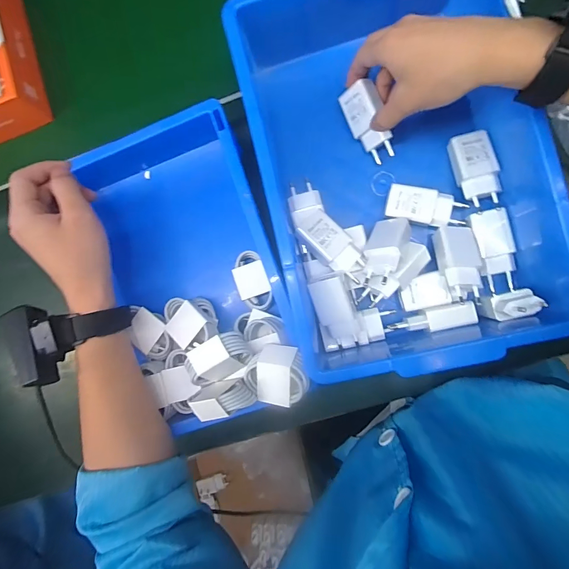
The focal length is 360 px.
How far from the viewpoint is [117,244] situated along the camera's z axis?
420mm

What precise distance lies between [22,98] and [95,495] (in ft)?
1.455

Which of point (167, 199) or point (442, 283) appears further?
point (167, 199)

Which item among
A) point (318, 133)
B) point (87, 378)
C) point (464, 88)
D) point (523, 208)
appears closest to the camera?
point (464, 88)

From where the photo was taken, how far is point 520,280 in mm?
372

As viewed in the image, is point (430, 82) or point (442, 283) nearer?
point (430, 82)

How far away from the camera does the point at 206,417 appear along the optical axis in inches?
13.45

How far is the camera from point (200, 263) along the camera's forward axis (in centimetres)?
42.3

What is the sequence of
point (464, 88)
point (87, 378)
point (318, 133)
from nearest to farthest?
1. point (464, 88)
2. point (87, 378)
3. point (318, 133)

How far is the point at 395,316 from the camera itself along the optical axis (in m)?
0.397

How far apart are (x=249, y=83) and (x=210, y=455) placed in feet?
2.602

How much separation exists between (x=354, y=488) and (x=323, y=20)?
0.461 m

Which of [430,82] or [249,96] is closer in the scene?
[430,82]

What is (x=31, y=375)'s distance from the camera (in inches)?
11.81

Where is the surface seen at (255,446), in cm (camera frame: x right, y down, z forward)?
(-6.3, 35.1, 77.8)

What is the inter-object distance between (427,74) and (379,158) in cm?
10.4

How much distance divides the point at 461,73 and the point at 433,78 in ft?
0.070

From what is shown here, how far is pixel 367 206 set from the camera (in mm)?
398

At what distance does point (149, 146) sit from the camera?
0.426 meters

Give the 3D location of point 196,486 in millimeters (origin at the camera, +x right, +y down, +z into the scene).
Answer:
(-200, 460, 820)

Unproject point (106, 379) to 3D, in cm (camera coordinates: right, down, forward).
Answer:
(-16.2, 8.6, 32.7)

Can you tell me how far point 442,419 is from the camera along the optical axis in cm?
31.6

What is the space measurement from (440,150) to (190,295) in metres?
0.324
